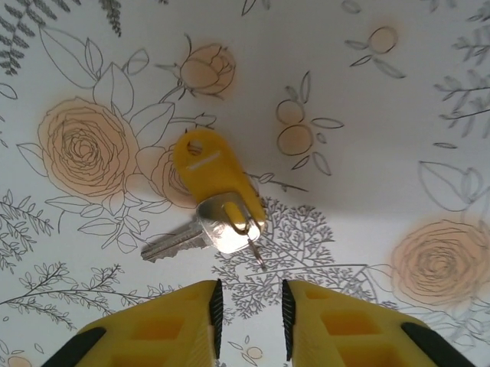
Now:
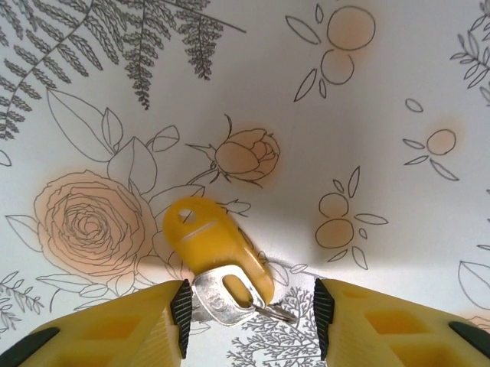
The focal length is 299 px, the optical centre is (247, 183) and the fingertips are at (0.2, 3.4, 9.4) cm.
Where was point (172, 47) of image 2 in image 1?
out of view
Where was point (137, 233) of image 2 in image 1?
[122, 152]
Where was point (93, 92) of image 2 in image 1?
[75, 25]
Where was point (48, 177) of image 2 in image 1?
[47, 106]
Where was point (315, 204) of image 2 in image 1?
[272, 112]
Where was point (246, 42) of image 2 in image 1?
out of view
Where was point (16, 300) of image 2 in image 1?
[31, 223]
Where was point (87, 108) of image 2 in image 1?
[72, 41]
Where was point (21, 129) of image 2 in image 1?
[22, 65]
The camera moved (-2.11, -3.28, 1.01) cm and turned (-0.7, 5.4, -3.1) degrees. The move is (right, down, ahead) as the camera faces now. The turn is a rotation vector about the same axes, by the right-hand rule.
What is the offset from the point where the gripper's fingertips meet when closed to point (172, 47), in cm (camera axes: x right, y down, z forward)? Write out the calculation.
Same point in image 1: out of view, so can't triangulate
Depth ~ 8.1 cm
Right of the camera = (x - centre x) * depth / focal length = (172 - 247) * 8.1 / 299 = -2.0 cm
Down from the camera = (y - centre y) * depth / focal length = (47 - 183) * 8.1 / 299 = -3.7 cm
From the fingertips = (right, down, depth) - fingertips = (-2.0, -3.7, 8.1) - (0.2, 3.4, 9.4) = (-2.2, -7.1, -1.3) cm
Between the fingers? no
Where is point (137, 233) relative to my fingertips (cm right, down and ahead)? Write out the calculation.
Same point in image 1: (122, 152)
Lens distortion: small
With the camera's turn undone = (122, 152) rotated by (0.7, -5.4, 3.1) degrees = (89, 139)
Shift in y = 139 - 233 = -94 px
Pixels from centre = 139 - 183 = -44 px
Depth = (focal length * move down - pixels from centre * move ahead) / shift = (299 * (-3.28) - (-44) * 1.01) / (-94) = (-980.72 - (-44.44)) / (-94) = -936.28 / (-94) = 10.0 cm
Right of the camera = (x - centre x) * depth / focal length = (137 - 247) * 10.0 / 299 = -3.7 cm
Down from the camera = (y - centre y) * depth / focal length = (233 - 183) * 10.0 / 299 = 1.7 cm
From the fingertips = (right, down, depth) - fingertips = (-3.7, 1.7, 10.0) - (0.2, 3.4, 9.4) = (-3.9, -1.7, 0.6) cm
Between the fingers? maybe
